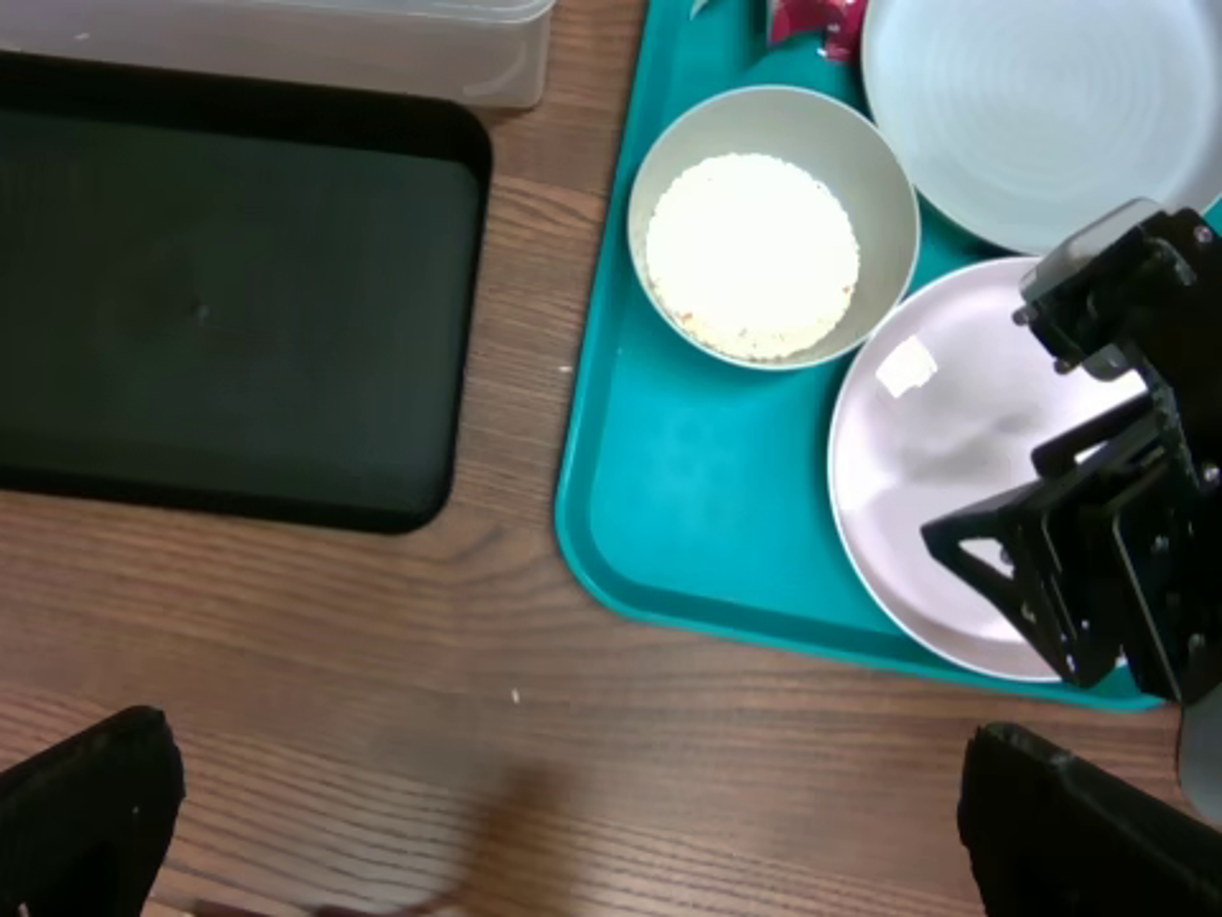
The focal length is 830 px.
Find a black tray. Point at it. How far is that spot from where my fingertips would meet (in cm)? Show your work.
Where the fingertips would meet: at (564, 753), depth ≈ 9.5 cm
Black tray: at (159, 263), depth ≈ 38.7 cm
Ahead = object depth − fingertip depth = 38.7 − 9.5 = 29.2 cm
Right of the fingertips ≈ -19.3 cm
Down from the fingertips ≈ -12.6 cm
Total distance = √(ahead² + right² + down²) = √(29.2² + (-19.3)² + (-12.6)²) = 37.2 cm
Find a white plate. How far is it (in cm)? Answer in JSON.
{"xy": [1060, 105], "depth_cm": 38.8}
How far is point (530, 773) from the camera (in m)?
0.375
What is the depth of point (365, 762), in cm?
37.5
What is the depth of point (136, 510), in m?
0.381
